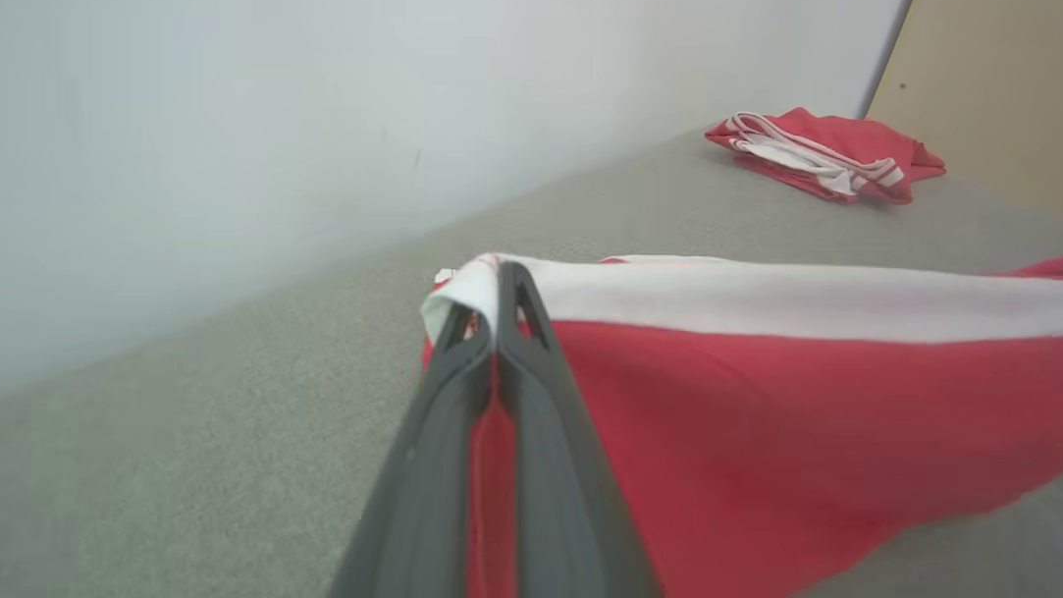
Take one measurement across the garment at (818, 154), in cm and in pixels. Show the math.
True span: about 24.8 cm
Endpoints: (706, 135), (939, 175)
Apparent span = sqrt((939 - 706)^2 + (175 - 135)^2) = 236 px
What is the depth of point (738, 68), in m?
0.833
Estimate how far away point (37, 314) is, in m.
0.394
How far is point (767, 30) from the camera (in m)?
0.831
